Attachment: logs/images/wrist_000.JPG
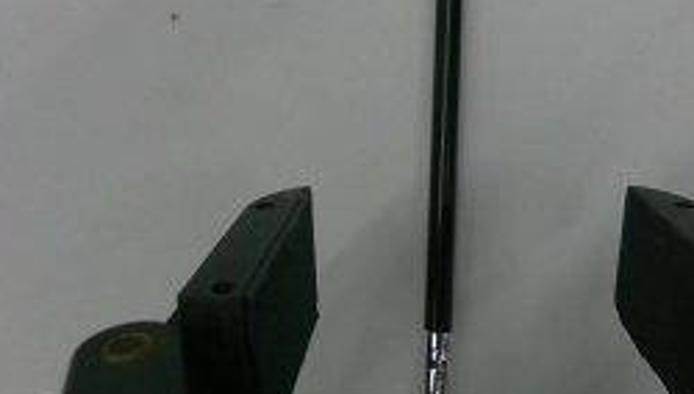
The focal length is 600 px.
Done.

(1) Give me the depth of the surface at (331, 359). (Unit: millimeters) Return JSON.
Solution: {"estimate_mm": 141}
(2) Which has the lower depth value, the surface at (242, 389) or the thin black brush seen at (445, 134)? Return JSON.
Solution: {"estimate": "surface at (242, 389)"}
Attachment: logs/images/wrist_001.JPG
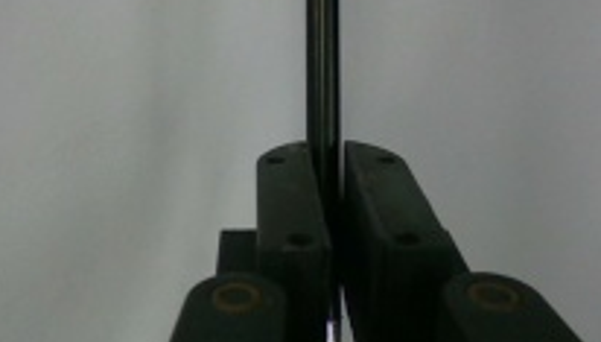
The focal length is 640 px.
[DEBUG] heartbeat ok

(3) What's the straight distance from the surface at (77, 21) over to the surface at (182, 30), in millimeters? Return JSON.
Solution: {"estimate_mm": 25}
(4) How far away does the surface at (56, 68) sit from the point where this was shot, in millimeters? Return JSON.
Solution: {"estimate_mm": 148}
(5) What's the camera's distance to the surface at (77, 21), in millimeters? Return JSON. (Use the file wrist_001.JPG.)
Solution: {"estimate_mm": 149}
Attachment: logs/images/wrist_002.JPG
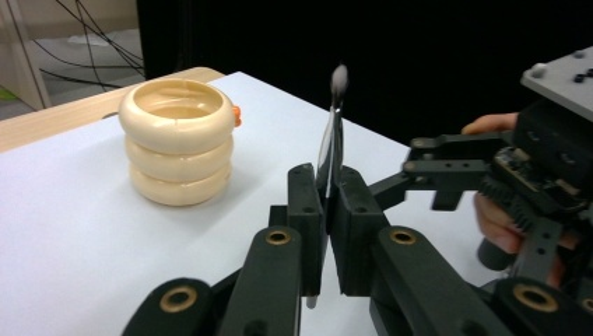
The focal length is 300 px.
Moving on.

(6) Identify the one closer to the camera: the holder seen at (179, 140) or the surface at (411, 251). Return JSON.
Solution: {"estimate": "surface at (411, 251)"}
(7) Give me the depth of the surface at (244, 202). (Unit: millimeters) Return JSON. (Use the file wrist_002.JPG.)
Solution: {"estimate_mm": 332}
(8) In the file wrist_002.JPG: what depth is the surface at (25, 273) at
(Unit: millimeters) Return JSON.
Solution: {"estimate_mm": 229}
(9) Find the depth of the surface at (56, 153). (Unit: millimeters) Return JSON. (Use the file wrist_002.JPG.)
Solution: {"estimate_mm": 333}
